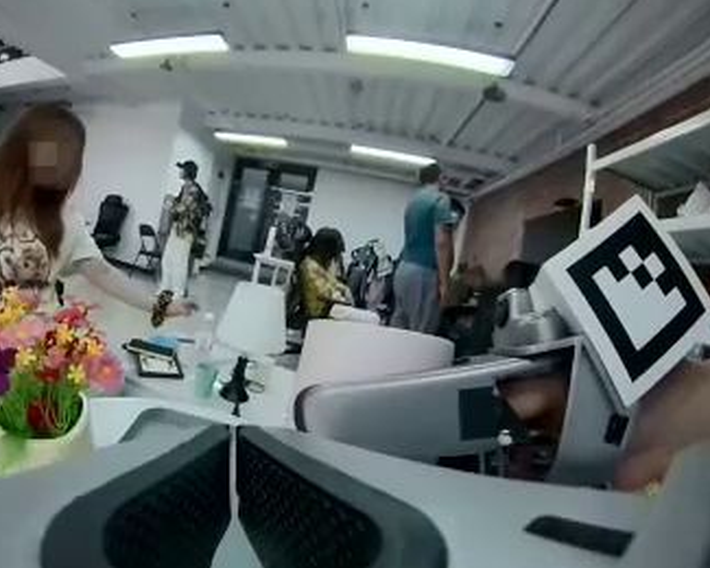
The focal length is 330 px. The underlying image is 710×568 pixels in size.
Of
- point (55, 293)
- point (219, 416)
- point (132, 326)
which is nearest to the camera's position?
point (219, 416)

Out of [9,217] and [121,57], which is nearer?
[9,217]

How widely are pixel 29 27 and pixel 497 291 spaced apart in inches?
190.61

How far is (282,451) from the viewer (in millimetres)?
90

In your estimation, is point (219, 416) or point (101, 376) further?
point (219, 416)

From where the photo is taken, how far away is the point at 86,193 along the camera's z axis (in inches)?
141.94

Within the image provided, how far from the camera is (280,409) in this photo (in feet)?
3.224

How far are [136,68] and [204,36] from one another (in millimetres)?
1590

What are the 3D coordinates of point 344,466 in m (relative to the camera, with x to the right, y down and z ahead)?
(-0.001, 0.046, 0.081)

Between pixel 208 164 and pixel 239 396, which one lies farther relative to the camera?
pixel 208 164

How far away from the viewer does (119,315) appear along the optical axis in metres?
2.331

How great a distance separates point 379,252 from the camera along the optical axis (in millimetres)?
3632

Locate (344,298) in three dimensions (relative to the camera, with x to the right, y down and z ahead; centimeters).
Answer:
(-8.2, 11.1, 264.4)

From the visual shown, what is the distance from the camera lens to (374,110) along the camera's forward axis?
13.199 ft

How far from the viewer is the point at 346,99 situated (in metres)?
3.811

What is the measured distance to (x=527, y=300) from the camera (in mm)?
183

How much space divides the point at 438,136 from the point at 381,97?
123.6cm

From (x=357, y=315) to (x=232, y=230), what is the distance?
3.292 m

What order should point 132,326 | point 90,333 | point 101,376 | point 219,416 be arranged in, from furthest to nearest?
point 132,326
point 219,416
point 90,333
point 101,376

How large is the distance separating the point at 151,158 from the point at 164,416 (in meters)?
4.697

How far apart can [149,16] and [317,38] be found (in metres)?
1.608

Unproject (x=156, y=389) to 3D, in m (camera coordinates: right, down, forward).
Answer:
(-0.554, 0.325, 0.814)

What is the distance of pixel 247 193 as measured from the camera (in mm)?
4928
